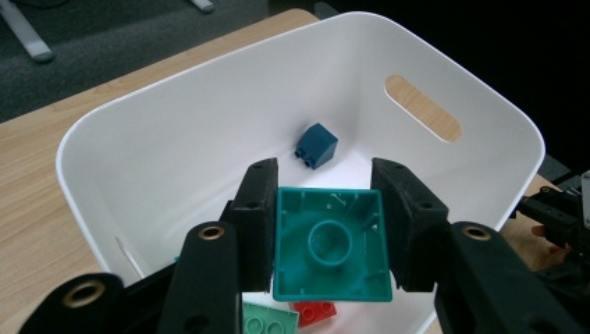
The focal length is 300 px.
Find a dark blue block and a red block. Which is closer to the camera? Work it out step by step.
Dark blue block: pixel (316, 146), depth: about 31.7 cm
Red block: pixel (316, 311), depth: about 24.0 cm
Comparison: 24.0 < 31.7
Closer to the camera: red block
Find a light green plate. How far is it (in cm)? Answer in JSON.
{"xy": [270, 317], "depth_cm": 22.8}
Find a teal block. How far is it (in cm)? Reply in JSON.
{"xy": [330, 244], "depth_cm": 8.8}
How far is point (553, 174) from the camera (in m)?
1.244
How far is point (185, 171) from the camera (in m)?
0.246
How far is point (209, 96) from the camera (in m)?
0.206
